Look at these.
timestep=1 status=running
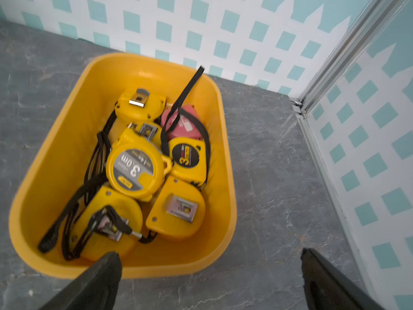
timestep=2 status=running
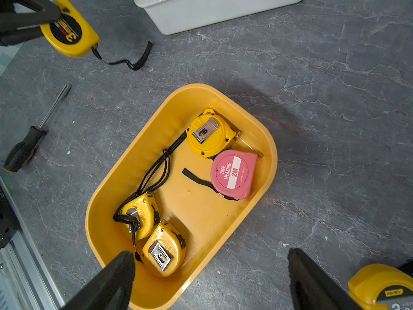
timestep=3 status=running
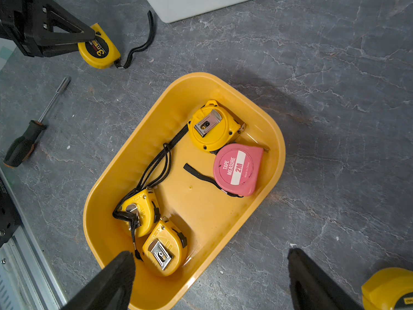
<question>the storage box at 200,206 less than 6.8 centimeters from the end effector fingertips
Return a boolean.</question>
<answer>false</answer>
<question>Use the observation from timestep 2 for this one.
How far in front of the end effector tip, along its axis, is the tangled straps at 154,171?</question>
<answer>roughly 19 centimeters</answer>
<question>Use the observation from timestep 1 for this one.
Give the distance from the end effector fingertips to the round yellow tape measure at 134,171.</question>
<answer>roughly 13 centimeters</answer>
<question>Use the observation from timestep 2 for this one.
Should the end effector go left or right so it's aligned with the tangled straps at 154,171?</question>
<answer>left</answer>
